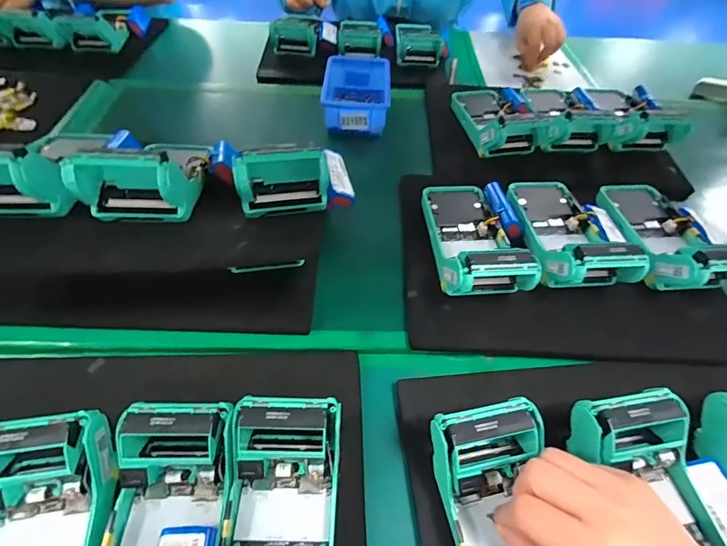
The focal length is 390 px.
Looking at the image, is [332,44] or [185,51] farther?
[185,51]

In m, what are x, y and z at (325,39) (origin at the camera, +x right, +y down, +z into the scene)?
(-0.073, -0.444, 0.736)

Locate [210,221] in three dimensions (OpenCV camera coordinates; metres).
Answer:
(-0.136, -0.046, 0.344)

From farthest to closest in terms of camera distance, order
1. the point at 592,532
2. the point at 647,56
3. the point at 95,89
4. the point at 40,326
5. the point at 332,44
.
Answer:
the point at 647,56, the point at 332,44, the point at 95,89, the point at 40,326, the point at 592,532

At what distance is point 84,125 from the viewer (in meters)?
0.555

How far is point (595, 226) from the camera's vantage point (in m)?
0.435

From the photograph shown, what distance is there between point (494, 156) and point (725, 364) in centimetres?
34.0

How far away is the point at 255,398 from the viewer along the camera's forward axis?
0.919 ft

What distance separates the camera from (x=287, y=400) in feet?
0.920

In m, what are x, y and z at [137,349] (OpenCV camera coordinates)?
(-0.216, 0.073, 0.370)

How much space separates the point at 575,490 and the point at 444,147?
45.1cm

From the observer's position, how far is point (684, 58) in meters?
1.128

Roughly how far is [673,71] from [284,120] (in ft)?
4.143

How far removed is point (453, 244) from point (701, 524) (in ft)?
0.974

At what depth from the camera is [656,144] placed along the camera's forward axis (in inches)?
21.32

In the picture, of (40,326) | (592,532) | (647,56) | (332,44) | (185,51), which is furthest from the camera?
(647,56)

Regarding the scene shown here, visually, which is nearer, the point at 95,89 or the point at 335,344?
the point at 335,344

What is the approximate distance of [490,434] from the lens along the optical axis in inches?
10.49

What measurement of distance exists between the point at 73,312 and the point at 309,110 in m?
0.434

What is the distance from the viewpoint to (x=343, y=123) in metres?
0.564

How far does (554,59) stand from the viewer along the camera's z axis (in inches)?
30.99

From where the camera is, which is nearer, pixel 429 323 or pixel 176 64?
pixel 429 323

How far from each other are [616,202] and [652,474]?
0.308m
